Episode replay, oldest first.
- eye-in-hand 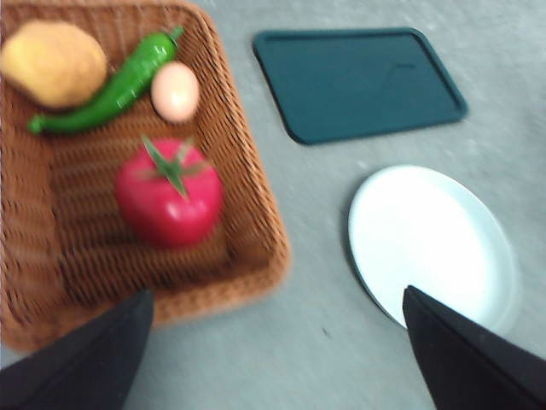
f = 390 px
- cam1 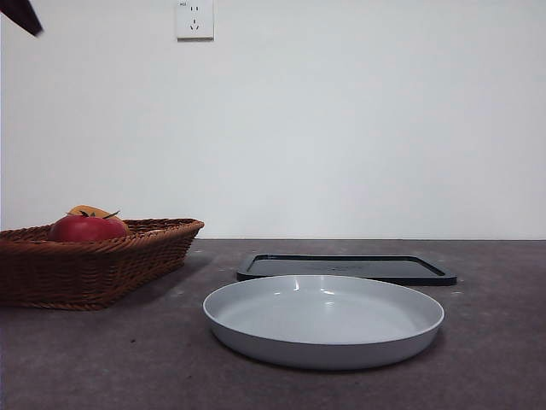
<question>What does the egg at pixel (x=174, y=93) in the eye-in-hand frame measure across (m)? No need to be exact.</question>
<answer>Approx. 0.04 m.</answer>
